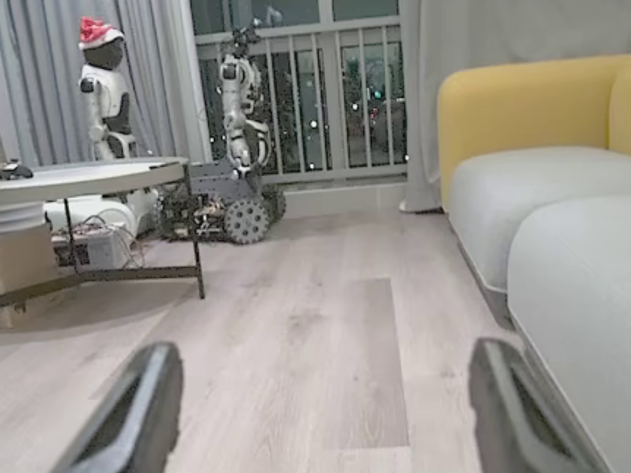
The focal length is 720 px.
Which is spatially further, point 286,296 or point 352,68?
point 352,68

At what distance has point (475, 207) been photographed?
2152mm

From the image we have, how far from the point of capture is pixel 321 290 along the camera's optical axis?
2372mm

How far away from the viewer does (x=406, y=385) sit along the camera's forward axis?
1578 millimetres

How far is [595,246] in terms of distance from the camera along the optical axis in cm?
120.0

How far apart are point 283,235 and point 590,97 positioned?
1427mm

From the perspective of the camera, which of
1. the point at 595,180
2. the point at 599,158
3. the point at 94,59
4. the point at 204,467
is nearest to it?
the point at 204,467

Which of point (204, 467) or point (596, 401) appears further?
point (204, 467)

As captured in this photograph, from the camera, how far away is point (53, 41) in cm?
351.7

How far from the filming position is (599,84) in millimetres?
2698

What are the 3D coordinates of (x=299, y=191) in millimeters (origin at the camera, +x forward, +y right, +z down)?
(3916, -85, -234)

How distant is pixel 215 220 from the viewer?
3357 millimetres

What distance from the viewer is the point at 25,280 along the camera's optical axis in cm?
236.5

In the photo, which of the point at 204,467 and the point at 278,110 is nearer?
the point at 204,467

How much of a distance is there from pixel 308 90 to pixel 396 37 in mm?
533

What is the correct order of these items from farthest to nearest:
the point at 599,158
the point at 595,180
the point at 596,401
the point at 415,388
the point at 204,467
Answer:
the point at 599,158 > the point at 595,180 > the point at 415,388 > the point at 204,467 > the point at 596,401

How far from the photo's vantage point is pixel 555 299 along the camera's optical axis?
126.1cm

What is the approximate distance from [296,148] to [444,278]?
1790mm

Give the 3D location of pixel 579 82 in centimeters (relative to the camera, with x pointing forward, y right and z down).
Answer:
(271.1, 97.3, -56.4)

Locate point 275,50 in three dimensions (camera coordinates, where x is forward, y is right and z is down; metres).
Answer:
(3.897, -0.208, -0.977)

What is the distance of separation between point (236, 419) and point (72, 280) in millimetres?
1204

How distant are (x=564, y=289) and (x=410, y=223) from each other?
2119mm

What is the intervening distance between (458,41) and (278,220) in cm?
121.0
